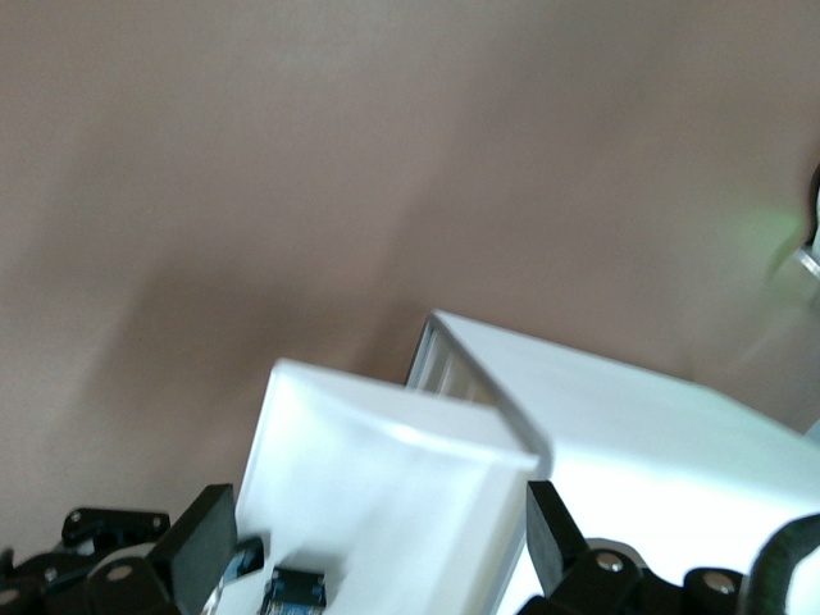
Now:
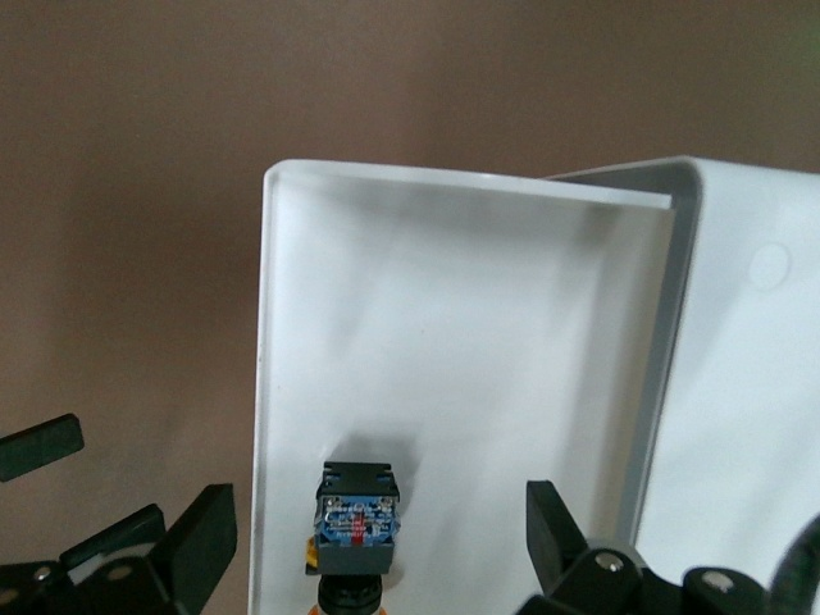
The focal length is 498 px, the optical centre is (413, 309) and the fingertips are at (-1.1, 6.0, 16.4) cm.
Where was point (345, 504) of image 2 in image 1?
[285, 609]
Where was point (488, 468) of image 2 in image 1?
[393, 587]
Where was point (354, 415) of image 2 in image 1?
[304, 535]
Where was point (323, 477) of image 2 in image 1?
[272, 580]
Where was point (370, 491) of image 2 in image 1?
[305, 601]
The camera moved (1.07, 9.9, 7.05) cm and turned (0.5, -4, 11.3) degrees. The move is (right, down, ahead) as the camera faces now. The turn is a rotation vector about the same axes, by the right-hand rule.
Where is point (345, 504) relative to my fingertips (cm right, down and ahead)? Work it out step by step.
Match in image 1: (285, 609)
Lens distortion: small
Corrected for the turn = (285, 609) rotated by (-0.5, 4, -11.3) degrees = (382, 627)
Shift in y = 627 - 504 = 123 px
Pixels from centre = 627 - 309 = 318 px
Depth = (focal length * move down - pixels from centre * move ahead) / shift = (498 * 9.9 - 318 * 7.05) / 123 = (4930.2 - 2241.9) / 123 = 2688.3 / 123 = 21.9 cm
Right of the camera = (x - centre x) * depth / focal length = (345 - 413) * 21.9 / 498 = -3.0 cm
Down from the camera = (y - centre y) * depth / focal length = (504 - 309) * 21.9 / 498 = 8.6 cm
From the fingertips = (right, down, depth) - fingertips = (-3.0, 8.6, 21.9) - (-1.1, 6.0, 16.4) = (-1.9, 2.6, 5.5) cm
Would the fingertips close on that exact spot? no
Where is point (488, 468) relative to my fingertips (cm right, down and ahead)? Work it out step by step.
Match in image 1: (393, 587)
Lens distortion: small
Corrected for the turn = (393, 587) rotated by (-0.5, 4, -11.3) degrees = (483, 589)
Shift in y = 589 - 468 = 121 px
Pixels from centre = 589 - 309 = 280 px
Depth = (focal length * move down - pixels from centre * move ahead) / shift = (498 * 9.9 - 280 * 7.05) / 121 = (4930.2 - 1974) / 121 = 2956.2 / 121 = 24.4 cm
Right of the camera = (x - centre x) * depth / focal length = (488 - 413) * 24.4 / 498 = 3.7 cm
Down from the camera = (y - centre y) * depth / focal length = (468 - 309) * 24.4 / 498 = 7.8 cm
From the fingertips = (right, down, depth) - fingertips = (3.7, 7.8, 24.4) - (-1.1, 6.0, 16.4) = (4.8, 1.8, 8.0) cm
Would the fingertips close on that exact spot? no
